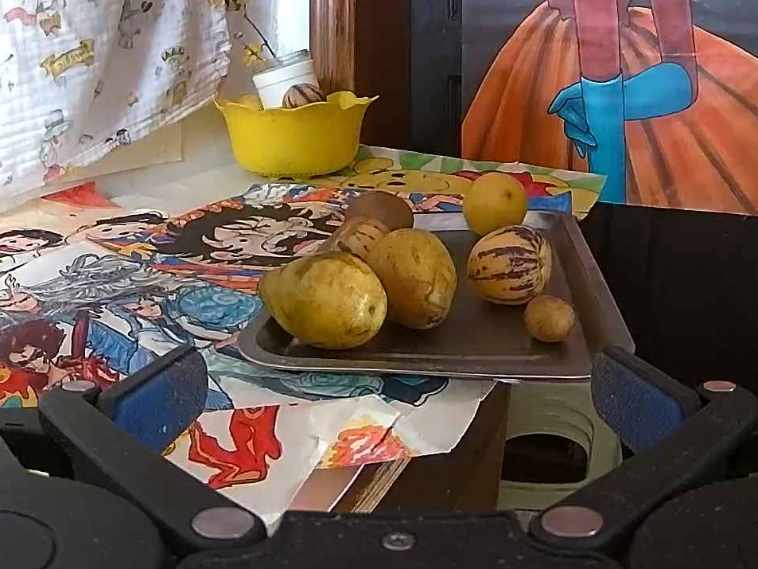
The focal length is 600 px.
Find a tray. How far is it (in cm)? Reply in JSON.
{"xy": [482, 340], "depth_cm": 32.1}
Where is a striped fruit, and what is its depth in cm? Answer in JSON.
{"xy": [509, 264], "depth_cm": 34.3}
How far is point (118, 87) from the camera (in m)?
0.626
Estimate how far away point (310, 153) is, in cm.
72.9
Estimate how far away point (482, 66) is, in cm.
102.4
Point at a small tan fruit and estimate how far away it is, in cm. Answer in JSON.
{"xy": [549, 318], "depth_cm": 30.2}
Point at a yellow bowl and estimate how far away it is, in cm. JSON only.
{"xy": [314, 138], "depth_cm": 72.0}
